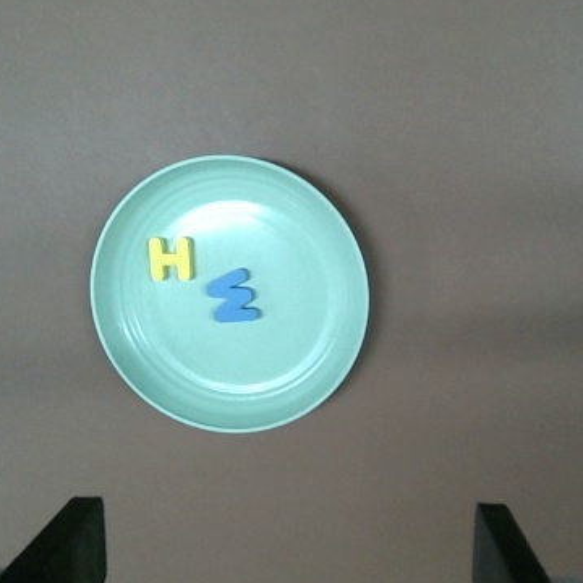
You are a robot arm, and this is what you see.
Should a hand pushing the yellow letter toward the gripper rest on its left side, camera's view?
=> yes
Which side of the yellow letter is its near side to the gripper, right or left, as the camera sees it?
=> right
